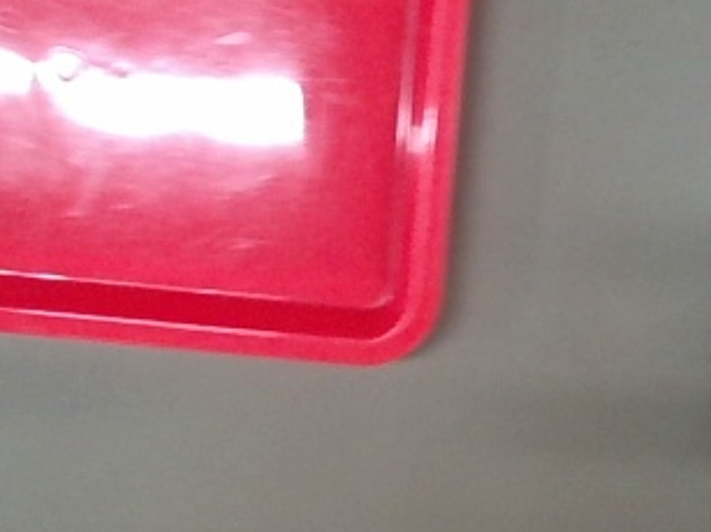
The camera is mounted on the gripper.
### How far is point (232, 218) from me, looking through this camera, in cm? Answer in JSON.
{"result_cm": 47}

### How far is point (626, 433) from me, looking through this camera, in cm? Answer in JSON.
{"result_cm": 46}

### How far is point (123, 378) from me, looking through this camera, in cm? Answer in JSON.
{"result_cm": 49}

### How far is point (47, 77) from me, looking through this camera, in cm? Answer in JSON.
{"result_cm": 47}

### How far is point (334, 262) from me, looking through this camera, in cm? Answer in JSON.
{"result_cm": 47}

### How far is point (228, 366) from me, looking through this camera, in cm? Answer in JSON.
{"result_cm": 48}

